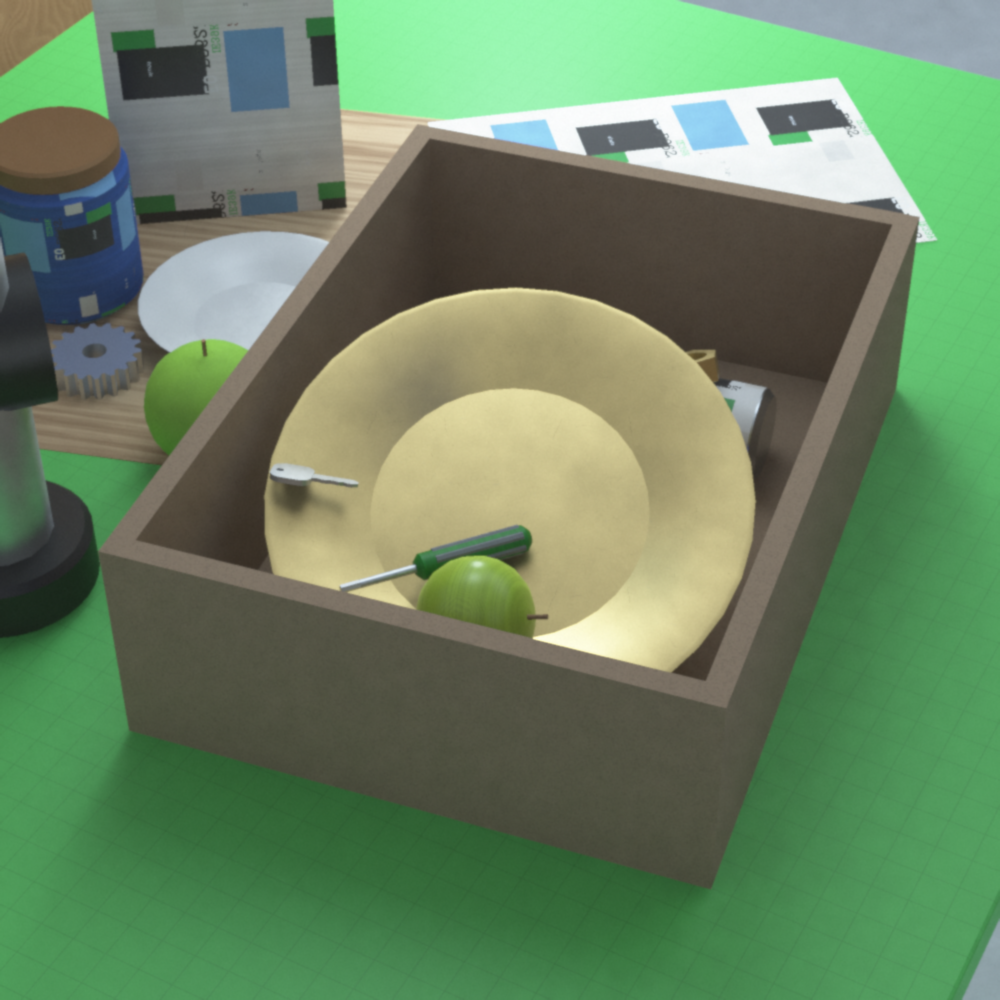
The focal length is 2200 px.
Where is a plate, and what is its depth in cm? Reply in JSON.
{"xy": [529, 453], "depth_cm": 112.9}
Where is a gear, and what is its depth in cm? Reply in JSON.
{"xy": [97, 361], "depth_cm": 129.9}
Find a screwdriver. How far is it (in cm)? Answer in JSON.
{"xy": [443, 554], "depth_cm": 108.0}
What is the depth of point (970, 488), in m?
1.230
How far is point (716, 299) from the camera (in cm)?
128.9
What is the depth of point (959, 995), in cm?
98.7
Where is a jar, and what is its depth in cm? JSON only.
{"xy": [70, 211], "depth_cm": 129.6}
